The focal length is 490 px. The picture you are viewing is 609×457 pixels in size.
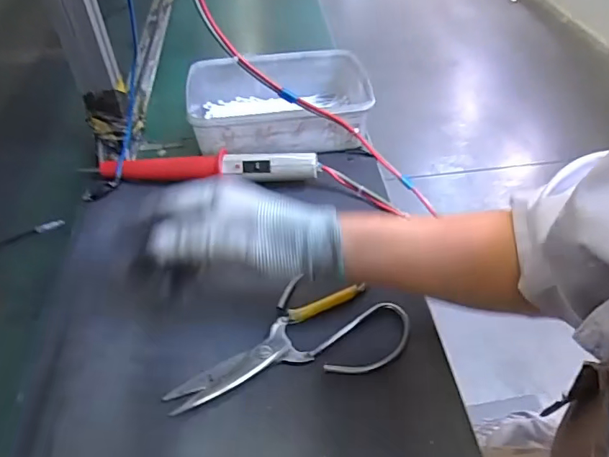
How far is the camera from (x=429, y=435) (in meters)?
0.35

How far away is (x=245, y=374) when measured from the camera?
387 mm

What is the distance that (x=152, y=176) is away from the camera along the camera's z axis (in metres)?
0.56

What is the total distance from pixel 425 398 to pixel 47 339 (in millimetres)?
321

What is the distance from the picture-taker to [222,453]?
35.3cm

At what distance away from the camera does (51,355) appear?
41.6cm

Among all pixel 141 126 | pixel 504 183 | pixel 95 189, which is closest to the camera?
pixel 95 189

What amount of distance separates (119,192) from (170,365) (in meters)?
0.23

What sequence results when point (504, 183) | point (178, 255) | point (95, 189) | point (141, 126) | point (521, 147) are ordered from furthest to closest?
point (521, 147)
point (504, 183)
point (141, 126)
point (95, 189)
point (178, 255)

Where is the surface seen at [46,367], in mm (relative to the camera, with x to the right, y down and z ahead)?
(-215, 116, 409)

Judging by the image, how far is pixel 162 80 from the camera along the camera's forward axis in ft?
2.47

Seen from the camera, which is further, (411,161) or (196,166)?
(411,161)

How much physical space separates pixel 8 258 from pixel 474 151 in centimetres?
167.3

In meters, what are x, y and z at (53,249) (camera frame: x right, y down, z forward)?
(-0.255, 0.021, 0.500)

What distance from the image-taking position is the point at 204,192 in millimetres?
374

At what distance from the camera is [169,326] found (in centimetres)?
42.5

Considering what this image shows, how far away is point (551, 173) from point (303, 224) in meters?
1.66

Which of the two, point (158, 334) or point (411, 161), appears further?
point (411, 161)

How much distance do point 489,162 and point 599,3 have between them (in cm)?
58.9

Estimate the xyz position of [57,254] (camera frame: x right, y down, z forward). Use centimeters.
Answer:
(-24.6, 2.5, 49.1)

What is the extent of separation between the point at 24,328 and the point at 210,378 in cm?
18.3

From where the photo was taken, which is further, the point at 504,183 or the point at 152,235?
the point at 504,183

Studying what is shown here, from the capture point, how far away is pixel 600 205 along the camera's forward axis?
0.22m
